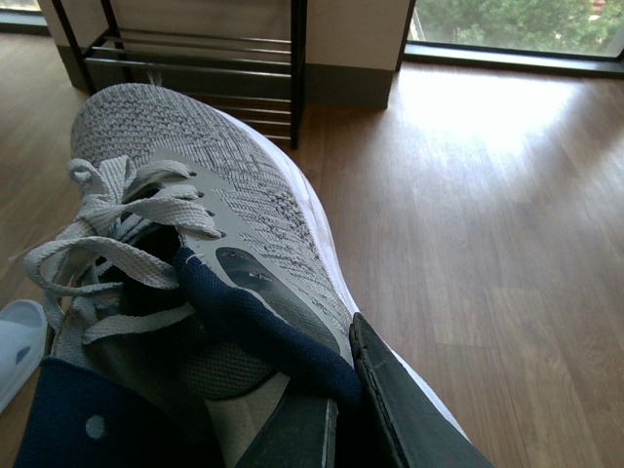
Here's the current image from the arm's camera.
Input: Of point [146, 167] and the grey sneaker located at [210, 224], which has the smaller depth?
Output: grey sneaker located at [210, 224]
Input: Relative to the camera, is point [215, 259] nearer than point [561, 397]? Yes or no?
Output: yes
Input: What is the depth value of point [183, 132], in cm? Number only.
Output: 17.1
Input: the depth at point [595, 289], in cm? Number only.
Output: 75.0
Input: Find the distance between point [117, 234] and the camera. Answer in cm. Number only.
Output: 11.8
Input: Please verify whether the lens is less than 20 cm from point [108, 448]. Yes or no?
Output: yes
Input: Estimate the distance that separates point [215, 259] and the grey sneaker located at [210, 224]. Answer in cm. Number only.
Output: 1.8
